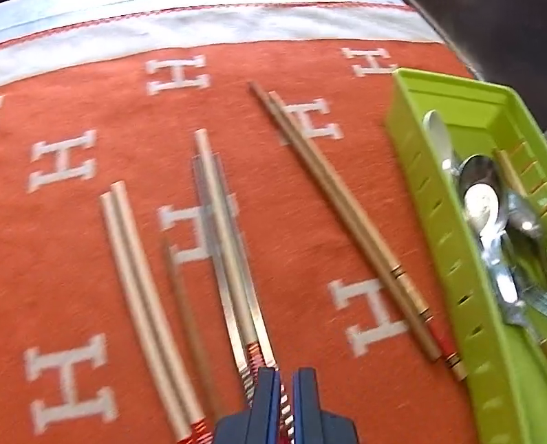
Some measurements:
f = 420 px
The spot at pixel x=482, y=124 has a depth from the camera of 34 cm.
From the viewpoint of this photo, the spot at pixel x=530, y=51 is 65 cm away.
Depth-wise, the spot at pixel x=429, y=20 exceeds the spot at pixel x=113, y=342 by 68 cm.
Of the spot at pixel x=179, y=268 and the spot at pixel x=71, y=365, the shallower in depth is the spot at pixel x=71, y=365.
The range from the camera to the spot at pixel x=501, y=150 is 32 cm.
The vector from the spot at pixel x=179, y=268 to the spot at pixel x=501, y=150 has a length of 27 cm.
